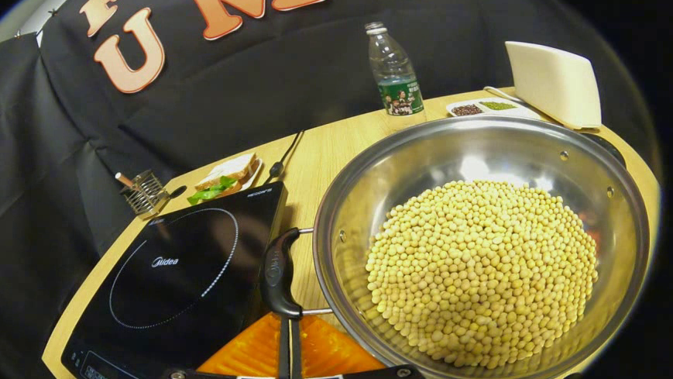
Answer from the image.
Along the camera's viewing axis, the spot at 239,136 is 66.4 centimetres out.
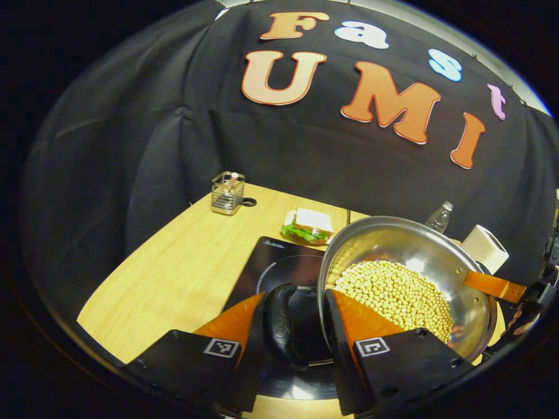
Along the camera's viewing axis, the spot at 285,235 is 48.9 centimetres out.
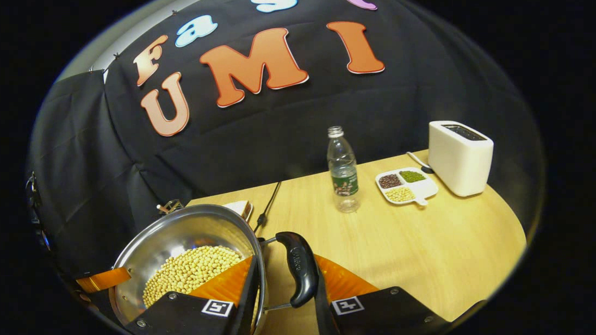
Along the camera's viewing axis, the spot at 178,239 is 20.2 centimetres out.
